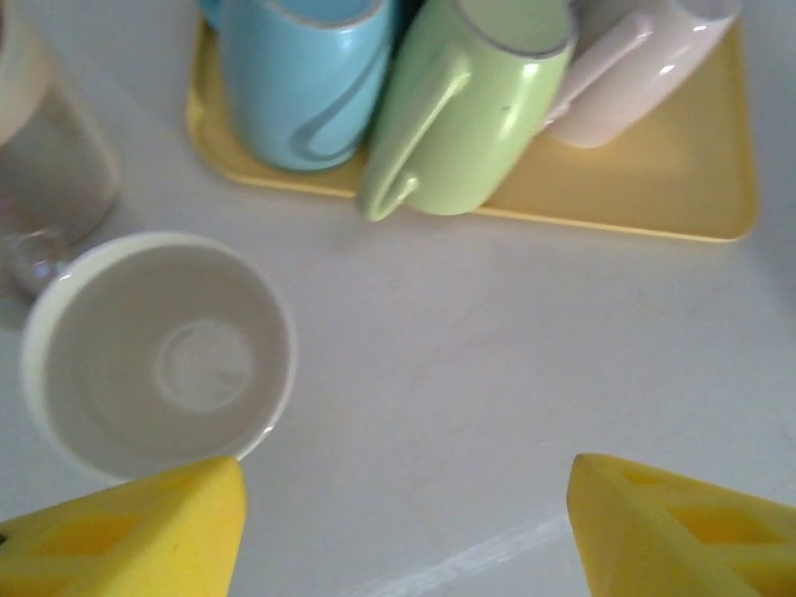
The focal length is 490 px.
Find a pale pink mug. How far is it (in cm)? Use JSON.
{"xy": [636, 62], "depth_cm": 25.4}
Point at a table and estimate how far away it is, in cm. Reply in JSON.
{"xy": [498, 373], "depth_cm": 28.9}
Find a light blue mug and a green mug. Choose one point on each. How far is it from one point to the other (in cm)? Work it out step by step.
Light blue mug: pixel (305, 80), depth ≈ 19.8 cm
Green mug: pixel (467, 118), depth ≈ 21.2 cm
Offset in the image plane ≈ 6.9 cm
Depth offset = 21.2 - 19.8 = 1.4 cm
Straight-line distance = √(offset in the image plane² + depth offset²) = √(6.9² + 1.4²) = 7.0 cm
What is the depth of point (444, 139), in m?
0.22
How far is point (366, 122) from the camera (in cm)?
24.9
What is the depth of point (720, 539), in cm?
7.1
